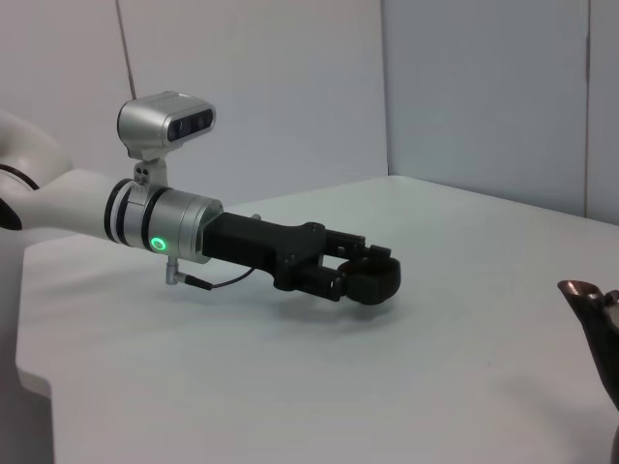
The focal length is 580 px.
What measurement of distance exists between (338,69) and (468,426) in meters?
0.694

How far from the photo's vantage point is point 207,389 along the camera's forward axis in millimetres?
393

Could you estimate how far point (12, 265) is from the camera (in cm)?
77.4

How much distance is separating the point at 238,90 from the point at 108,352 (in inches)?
19.92

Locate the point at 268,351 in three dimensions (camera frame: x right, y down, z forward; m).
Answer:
(-0.036, 0.088, 0.437)

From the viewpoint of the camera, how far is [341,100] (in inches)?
36.77

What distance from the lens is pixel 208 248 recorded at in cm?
48.7

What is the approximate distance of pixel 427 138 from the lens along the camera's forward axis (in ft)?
2.969

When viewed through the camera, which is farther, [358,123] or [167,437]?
[358,123]

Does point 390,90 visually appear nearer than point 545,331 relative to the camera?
No

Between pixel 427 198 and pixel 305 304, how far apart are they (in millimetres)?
382

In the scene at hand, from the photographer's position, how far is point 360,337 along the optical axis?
0.445 meters

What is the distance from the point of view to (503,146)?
0.773 m

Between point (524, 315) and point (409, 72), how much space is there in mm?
545

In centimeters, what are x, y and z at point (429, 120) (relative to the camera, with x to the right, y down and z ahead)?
(17.3, -17.2, 89.1)

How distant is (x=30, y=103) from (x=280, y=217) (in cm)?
35.1

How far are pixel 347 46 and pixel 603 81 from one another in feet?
1.336

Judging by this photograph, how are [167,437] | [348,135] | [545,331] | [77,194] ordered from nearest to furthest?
[167,437]
[545,331]
[77,194]
[348,135]

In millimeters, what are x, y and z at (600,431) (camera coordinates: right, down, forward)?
(152, 106, 317)

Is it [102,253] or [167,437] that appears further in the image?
[102,253]

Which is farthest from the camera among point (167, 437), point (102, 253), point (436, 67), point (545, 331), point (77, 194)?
point (436, 67)

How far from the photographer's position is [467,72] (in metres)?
0.796

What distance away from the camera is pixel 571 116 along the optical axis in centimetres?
67.1
